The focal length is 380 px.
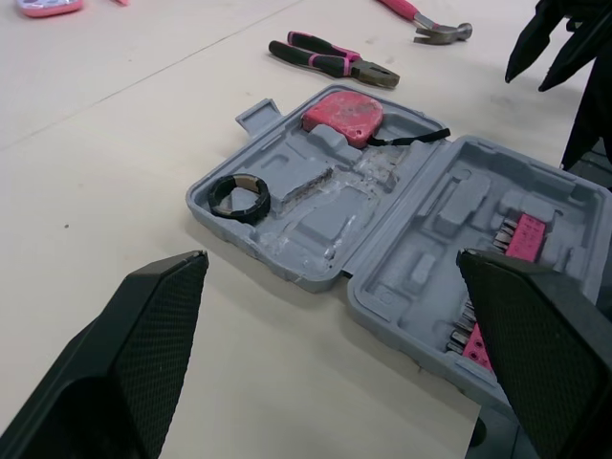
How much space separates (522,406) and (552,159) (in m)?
0.320

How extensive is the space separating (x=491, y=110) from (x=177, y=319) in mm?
393

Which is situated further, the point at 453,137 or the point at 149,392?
the point at 453,137

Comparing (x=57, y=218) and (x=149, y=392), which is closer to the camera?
(x=149, y=392)

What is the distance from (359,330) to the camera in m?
0.211

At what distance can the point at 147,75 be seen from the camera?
0.400m

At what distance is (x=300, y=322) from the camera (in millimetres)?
214

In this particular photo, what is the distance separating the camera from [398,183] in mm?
273

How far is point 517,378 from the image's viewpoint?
7.7 centimetres

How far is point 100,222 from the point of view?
0.860 feet

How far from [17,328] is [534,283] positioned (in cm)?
25.3

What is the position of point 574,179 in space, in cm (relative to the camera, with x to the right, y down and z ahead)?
(20.1, -3.8, 27.2)

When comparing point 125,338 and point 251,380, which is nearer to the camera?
point 125,338

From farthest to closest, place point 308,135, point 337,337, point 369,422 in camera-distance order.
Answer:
1. point 308,135
2. point 337,337
3. point 369,422

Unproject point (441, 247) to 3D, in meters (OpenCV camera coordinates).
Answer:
(0.089, 0.011, 0.240)

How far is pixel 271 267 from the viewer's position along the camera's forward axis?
226 mm

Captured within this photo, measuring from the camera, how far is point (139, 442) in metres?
0.066

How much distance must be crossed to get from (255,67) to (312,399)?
0.357 m

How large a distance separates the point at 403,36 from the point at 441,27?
49 mm

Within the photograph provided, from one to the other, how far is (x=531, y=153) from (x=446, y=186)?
0.122 m

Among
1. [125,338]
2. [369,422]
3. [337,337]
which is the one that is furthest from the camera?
[337,337]

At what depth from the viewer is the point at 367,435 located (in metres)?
0.175

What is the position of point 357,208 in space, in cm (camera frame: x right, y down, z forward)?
(3.9, -1.5, 26.6)
